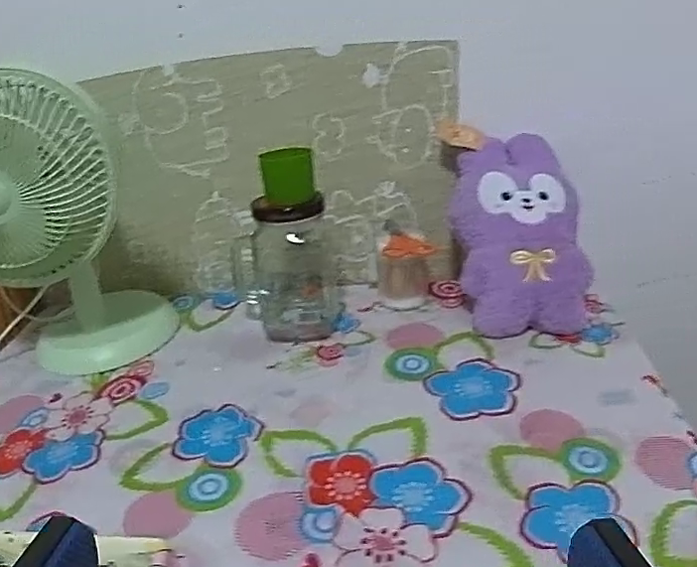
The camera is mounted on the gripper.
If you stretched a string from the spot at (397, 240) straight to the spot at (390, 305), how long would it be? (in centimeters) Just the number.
7.9
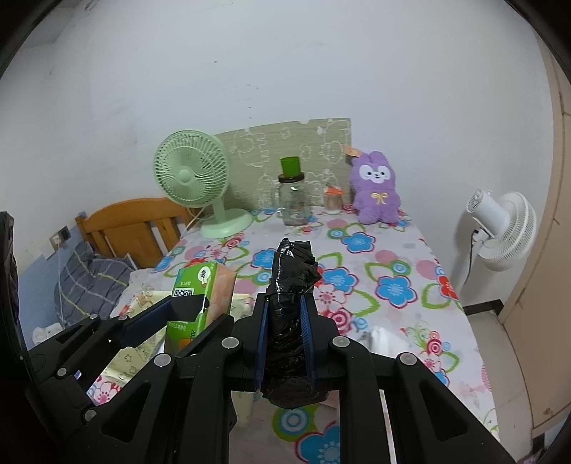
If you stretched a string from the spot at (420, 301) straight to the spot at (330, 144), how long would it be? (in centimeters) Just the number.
51.1
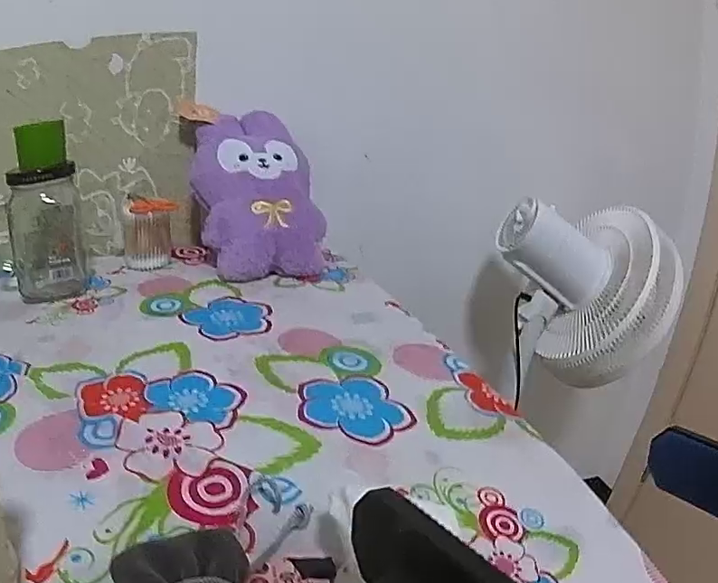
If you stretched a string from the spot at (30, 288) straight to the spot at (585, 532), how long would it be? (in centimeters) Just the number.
53.1
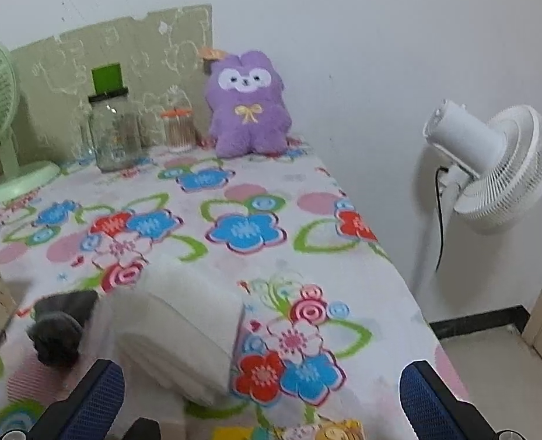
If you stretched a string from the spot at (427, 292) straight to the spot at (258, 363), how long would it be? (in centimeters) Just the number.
93.1
